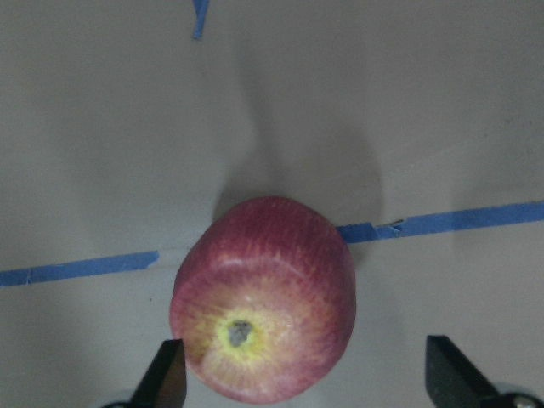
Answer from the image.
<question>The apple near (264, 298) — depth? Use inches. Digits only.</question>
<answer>5.3</answer>
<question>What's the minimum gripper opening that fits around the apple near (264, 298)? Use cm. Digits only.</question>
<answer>6.8</answer>
